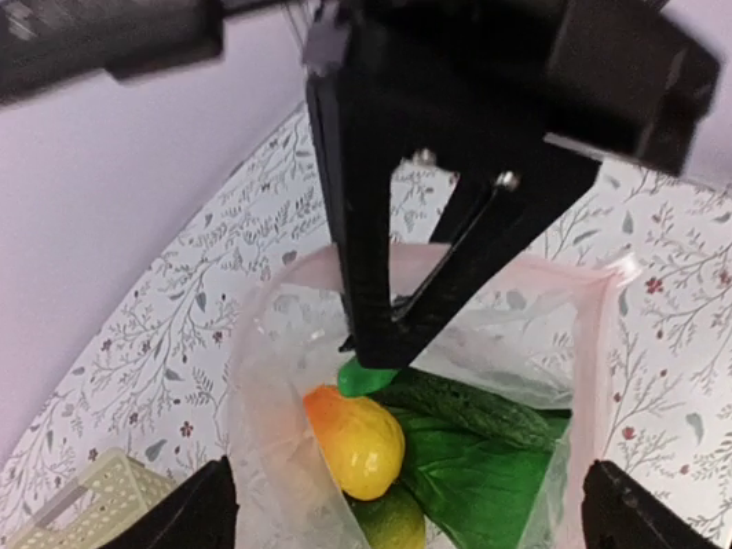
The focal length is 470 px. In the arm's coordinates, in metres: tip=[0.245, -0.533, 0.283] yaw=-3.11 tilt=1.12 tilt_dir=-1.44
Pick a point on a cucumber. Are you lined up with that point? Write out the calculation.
Cucumber: pixel (485, 413)
Spot straight below the gripper: (467, 530)
Error right in the image ~ 0.013 m
Error up in the image ~ 0.059 m
Image right, in the arm's axes = (cos(yaw), sin(yaw)) = (cos(-3.11), sin(-3.11)) = (-1.000, -0.032)
Image up, in the arm's axes = (-sin(yaw), cos(yaw)) = (0.032, -1.000)
Move = error right * image right + error up * image up = 0.013 * (-1.000, -0.032) + 0.059 * (0.032, -1.000) = (-0.011, -0.059) m
Target = tip + move = (0.245, -0.533) + (-0.011, -0.059) = (0.234, -0.592) m
Length of the move = sqrt((-0.011)**2 + (-0.059)**2) = 0.060 m
Lined up (within 0.02 m)? 0.060 >= 0.02, so no
